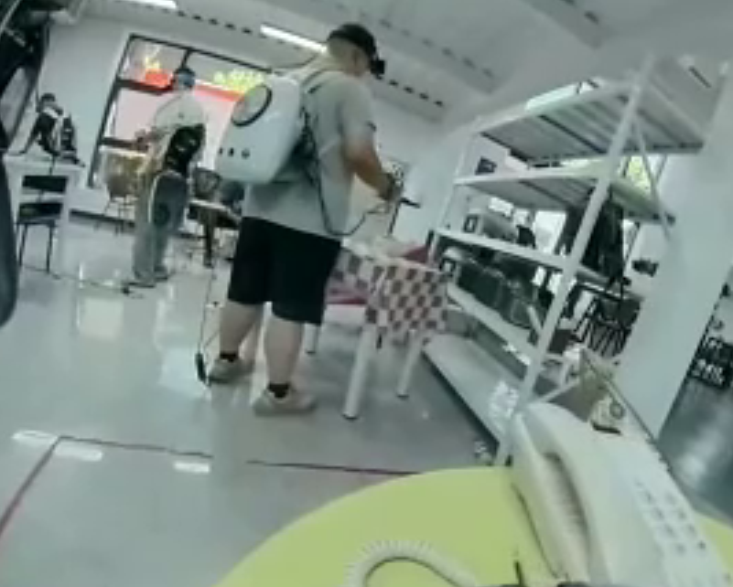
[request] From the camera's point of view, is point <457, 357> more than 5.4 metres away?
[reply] no
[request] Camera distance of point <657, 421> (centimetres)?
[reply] 142.9 centimetres
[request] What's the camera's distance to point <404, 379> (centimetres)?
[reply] 222.1 centimetres
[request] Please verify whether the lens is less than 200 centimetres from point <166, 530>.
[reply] yes
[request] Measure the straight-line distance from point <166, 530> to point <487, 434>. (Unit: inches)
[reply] 57.1 inches
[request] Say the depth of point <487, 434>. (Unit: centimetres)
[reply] 191.3 centimetres
